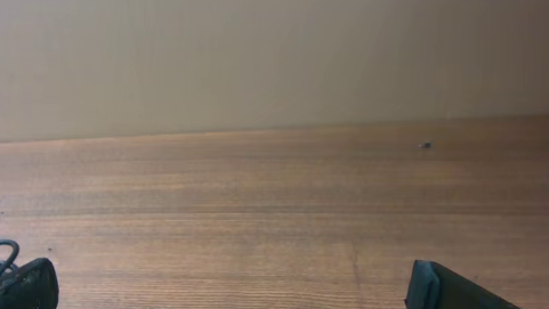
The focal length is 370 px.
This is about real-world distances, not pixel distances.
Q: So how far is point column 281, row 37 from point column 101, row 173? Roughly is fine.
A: 34 cm
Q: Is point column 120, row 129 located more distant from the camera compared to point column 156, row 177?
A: Yes
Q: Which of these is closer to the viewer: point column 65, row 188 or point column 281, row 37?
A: Point column 65, row 188
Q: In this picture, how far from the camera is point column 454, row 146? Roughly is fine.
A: 55 cm
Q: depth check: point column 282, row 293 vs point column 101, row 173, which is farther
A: Point column 101, row 173
